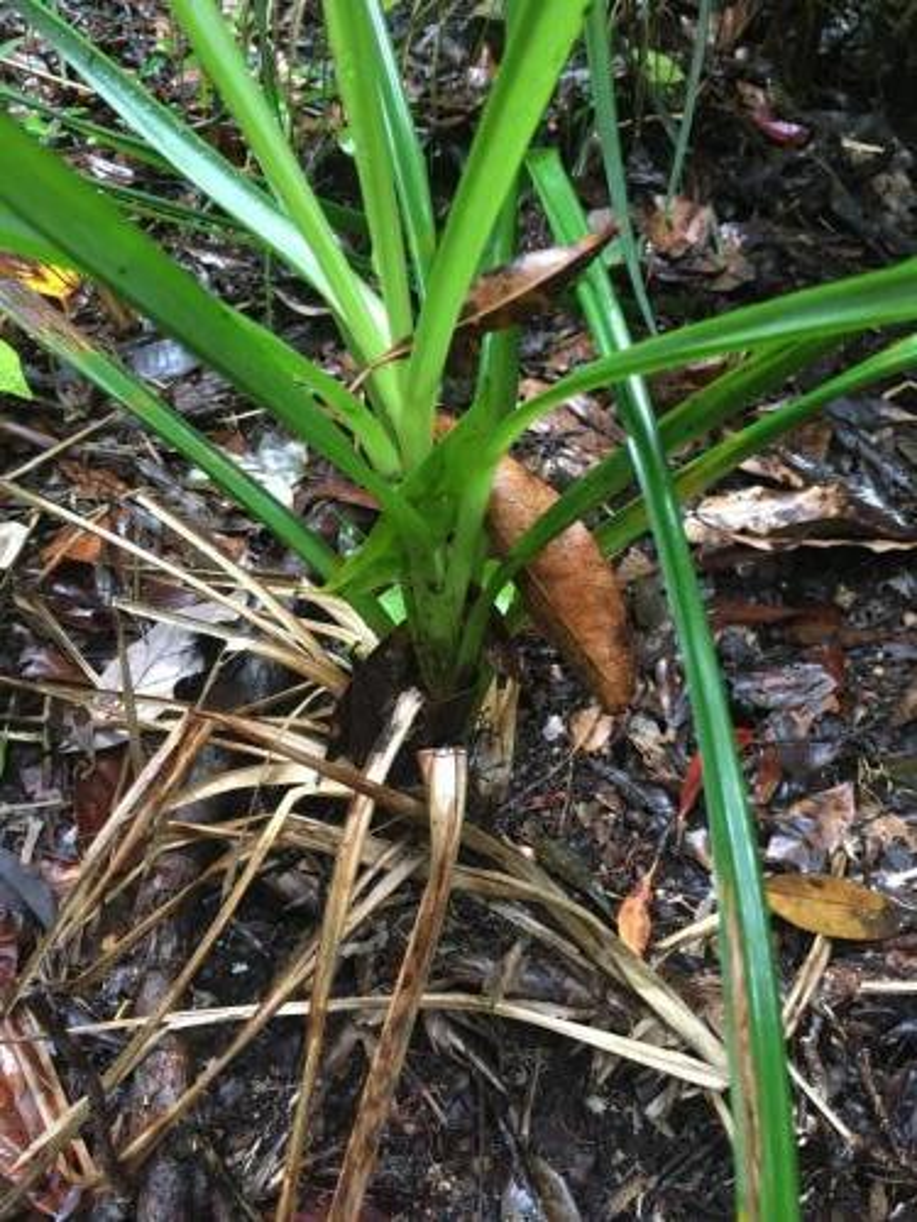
1. If I'm looking through this camera, how far away is the long narrow leaf at (x=673, y=441) (m)?
0.969 m.
